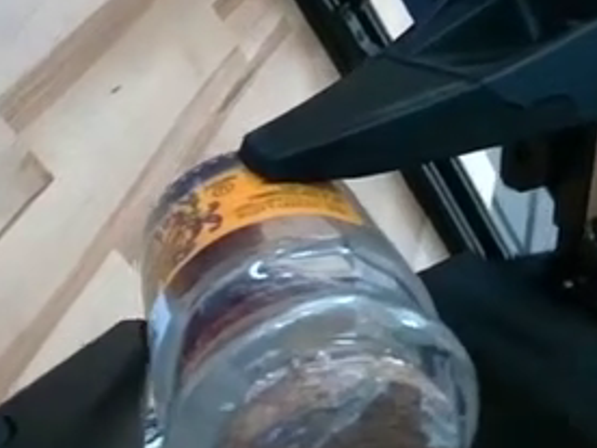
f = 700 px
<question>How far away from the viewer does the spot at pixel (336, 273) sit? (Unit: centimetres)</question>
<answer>8.7cm</answer>
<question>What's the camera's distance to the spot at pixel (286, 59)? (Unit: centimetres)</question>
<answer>50.2cm</answer>
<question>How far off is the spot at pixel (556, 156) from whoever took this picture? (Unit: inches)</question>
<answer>6.6in</answer>
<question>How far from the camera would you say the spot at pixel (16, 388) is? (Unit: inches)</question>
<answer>10.7in</answer>
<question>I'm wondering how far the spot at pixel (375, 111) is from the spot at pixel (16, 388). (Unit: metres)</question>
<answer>0.221m</answer>
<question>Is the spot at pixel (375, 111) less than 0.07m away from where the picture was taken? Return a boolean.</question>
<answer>false</answer>
